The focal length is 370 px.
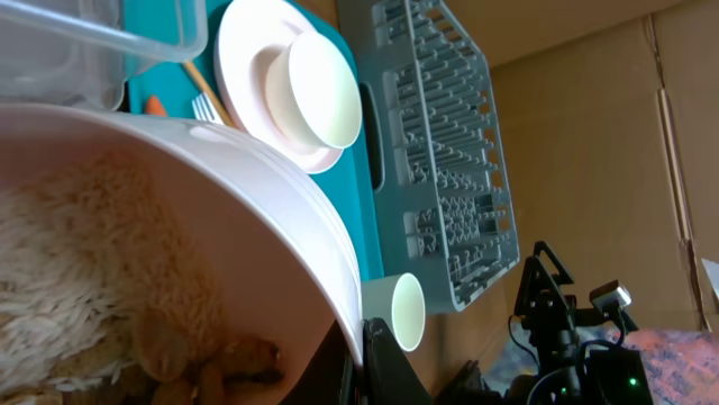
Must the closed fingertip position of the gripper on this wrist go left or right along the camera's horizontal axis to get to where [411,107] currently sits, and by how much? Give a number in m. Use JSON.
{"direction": "right", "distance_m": 0.067}

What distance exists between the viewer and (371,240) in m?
0.478

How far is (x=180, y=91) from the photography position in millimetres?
285

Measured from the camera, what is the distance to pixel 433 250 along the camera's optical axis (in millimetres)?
453

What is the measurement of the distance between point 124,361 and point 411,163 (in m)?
0.397

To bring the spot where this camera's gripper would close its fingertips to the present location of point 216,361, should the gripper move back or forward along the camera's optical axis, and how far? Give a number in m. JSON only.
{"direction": "forward", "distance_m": 0.030}

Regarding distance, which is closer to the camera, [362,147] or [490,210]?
[362,147]

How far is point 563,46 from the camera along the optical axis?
3.379 ft

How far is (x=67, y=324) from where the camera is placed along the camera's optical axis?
0.366ft

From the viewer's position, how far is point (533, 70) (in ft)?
3.500

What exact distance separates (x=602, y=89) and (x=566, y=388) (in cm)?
83.0

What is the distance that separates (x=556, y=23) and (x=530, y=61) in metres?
0.176

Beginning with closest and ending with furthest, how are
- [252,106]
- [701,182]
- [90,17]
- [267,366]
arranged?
1. [267,366]
2. [90,17]
3. [252,106]
4. [701,182]

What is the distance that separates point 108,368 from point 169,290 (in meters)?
0.028

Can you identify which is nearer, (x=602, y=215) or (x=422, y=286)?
(x=422, y=286)

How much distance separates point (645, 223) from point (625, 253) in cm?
9.0

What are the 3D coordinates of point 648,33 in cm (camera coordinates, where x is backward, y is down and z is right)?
(-92.9, -43.9, 74.1)

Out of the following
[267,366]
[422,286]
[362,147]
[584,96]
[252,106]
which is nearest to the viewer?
[267,366]

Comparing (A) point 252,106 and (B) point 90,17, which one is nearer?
(B) point 90,17

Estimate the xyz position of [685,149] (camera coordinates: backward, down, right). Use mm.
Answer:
(-881, -134, 793)

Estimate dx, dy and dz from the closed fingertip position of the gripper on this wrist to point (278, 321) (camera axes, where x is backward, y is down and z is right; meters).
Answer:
(-0.034, 0.008, -0.028)

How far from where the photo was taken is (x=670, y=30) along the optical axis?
907 millimetres

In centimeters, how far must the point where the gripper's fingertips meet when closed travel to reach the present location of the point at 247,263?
5.1

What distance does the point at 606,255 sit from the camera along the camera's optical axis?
962mm

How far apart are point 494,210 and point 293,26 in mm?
647

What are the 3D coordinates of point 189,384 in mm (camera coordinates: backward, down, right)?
(-120, 60, -57)

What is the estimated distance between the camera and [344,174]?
46.3cm
